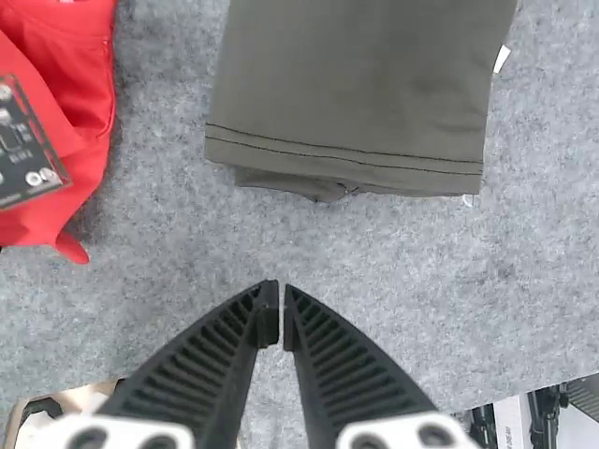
<question>Please report the distance between the lens and the spot at (361, 247). Reply in plain English.</question>
<answer>In camera coordinates, the spot at (361, 247) has a depth of 0.277 metres.</answer>
<question>Please report the distance between the lens and the spot at (15, 270). Reply in plain English.</question>
<answer>In camera coordinates, the spot at (15, 270) has a depth of 0.244 metres.</answer>
<question>Please report the distance between the lens and the spot at (345, 215). Reply in plain English.</question>
<answer>In camera coordinates, the spot at (345, 215) has a depth of 0.271 metres.</answer>
